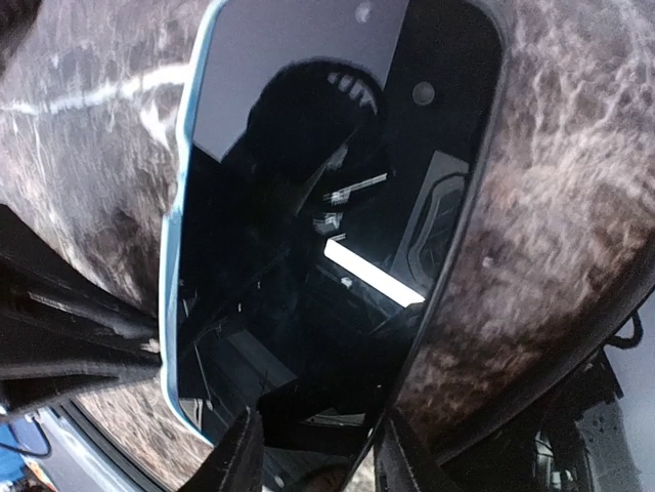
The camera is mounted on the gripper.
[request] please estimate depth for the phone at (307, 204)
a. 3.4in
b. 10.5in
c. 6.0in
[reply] a.
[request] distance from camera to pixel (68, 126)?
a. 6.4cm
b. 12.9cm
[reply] b.
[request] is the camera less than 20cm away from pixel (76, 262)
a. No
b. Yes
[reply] b.
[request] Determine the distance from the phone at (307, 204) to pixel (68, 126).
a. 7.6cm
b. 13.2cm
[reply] b.
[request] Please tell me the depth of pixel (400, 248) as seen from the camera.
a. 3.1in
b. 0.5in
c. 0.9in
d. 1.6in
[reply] a.
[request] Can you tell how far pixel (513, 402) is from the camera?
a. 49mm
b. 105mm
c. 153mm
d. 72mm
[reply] d.
